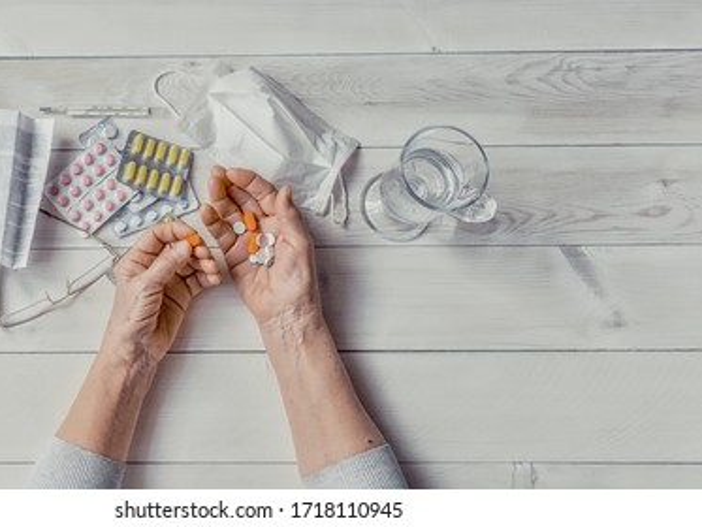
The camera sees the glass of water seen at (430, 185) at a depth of 1.3 m.
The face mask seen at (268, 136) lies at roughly 1.3 m from the camera.
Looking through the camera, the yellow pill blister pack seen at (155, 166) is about 1.3 m away.
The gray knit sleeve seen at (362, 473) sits 1.2 m from the camera.
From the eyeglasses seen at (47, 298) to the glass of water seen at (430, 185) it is 0.4 m.
